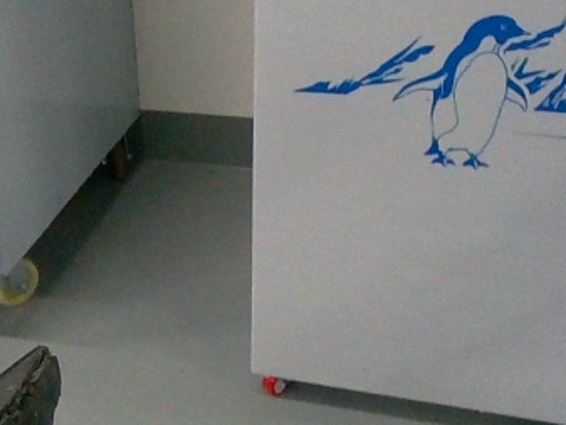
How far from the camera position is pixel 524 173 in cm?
54.5

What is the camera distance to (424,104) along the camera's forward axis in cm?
53.2

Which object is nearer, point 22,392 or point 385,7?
point 22,392

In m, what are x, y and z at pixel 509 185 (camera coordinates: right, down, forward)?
(0.184, -0.022, 0.552)

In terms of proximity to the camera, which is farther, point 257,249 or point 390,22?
point 257,249

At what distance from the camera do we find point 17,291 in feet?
2.974

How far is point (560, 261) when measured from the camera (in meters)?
0.580

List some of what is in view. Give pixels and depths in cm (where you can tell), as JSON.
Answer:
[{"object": "red wheel", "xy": [272, 385], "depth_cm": 78.2}, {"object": "tall grey upright cabinet", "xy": [9, 26]}]

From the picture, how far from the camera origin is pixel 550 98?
0.509 metres

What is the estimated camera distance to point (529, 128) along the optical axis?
527 millimetres

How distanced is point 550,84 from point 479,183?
0.313 ft

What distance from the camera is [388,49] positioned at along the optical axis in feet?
1.687

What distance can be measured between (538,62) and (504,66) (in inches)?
0.91

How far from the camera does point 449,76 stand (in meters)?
0.516

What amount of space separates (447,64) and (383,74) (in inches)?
1.89

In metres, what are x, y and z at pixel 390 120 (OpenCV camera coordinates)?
(0.086, -0.074, 0.546)

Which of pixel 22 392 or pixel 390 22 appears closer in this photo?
pixel 22 392

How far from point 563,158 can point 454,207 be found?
0.306 ft
